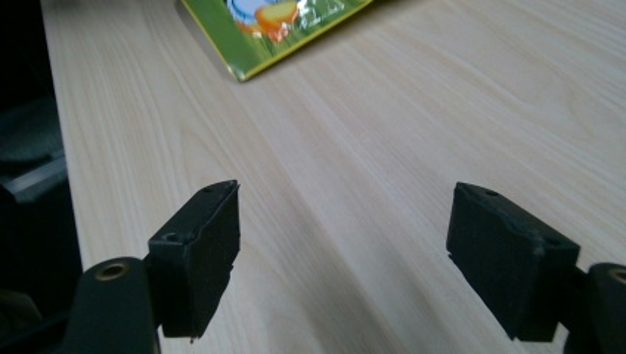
Prompt: How far into the scene is the pouch at <272, 22>, counting from the camera?
Response: The pouch at <272, 22> sits about 0.205 m away.

Prompt: The spot at <55, 211> and the spot at <389, 283>: which of them is farther from the lens?
Response: Farther: the spot at <55, 211>

Prompt: Tell me if the spot at <489, 134> is nearer to the camera than 0.07 m.
Response: No.

Prompt: Compare the spot at <349, 199> with the spot at <532, 304>: which one is closer to the camera?
Response: The nearer one is the spot at <532, 304>.

